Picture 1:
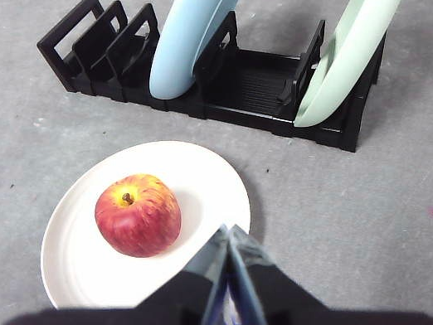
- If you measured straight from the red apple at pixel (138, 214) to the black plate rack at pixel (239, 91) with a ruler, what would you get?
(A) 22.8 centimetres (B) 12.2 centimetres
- A
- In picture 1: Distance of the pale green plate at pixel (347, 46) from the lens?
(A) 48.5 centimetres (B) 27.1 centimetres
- B
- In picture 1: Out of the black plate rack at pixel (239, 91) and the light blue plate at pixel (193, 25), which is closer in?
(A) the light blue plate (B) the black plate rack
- A
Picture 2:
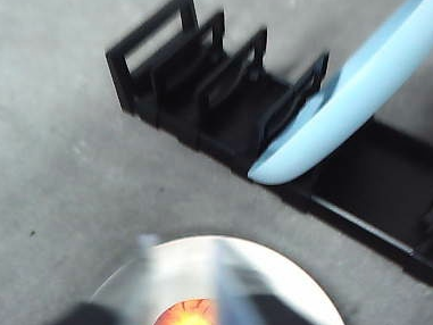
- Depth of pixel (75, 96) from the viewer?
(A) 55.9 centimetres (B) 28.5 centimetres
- A
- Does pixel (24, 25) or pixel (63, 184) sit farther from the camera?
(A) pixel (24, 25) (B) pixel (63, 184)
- A
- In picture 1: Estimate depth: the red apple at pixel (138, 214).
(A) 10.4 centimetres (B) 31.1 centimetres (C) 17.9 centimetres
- B
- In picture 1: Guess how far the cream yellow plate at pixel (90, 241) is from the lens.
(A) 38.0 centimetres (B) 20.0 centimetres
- A
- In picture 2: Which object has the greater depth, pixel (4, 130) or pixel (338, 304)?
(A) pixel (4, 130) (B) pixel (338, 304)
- A
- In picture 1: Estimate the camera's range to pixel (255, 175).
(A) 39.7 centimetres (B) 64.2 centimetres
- A
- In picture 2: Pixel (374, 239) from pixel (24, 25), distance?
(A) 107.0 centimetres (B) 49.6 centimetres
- B
